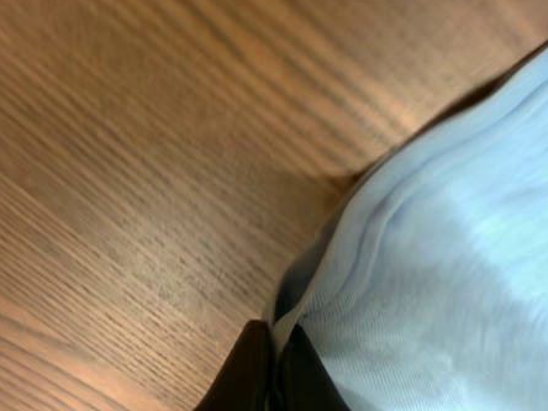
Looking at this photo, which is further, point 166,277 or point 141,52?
point 166,277

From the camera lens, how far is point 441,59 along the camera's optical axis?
127mm

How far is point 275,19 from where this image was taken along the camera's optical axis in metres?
0.13

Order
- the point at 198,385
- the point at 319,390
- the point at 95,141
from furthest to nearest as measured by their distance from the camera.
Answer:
the point at 198,385 → the point at 95,141 → the point at 319,390

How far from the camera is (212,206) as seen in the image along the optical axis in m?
0.15

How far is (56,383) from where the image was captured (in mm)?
182

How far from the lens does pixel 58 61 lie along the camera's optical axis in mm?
135

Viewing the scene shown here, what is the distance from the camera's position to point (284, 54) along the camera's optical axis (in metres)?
0.13

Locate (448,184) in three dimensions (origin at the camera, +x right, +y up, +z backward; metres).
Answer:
(0.058, 0.007, -0.132)

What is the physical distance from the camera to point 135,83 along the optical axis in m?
0.14

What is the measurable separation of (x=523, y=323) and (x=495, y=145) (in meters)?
0.07

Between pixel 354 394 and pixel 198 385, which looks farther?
pixel 198 385

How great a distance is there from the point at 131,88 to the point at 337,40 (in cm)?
7.1

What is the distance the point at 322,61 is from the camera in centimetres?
12.9

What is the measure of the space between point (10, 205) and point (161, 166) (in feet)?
0.21

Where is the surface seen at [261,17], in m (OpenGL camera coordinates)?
(-0.004, 0.060, -0.126)

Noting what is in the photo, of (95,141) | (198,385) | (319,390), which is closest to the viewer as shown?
(319,390)

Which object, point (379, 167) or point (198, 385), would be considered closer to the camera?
point (379, 167)

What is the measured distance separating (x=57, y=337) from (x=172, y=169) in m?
0.10

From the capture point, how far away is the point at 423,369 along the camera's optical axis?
0.15m

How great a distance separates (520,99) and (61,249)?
0.17 m

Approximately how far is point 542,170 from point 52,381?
8.48 inches

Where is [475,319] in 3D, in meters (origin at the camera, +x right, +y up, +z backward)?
(0.074, -0.042, -0.147)
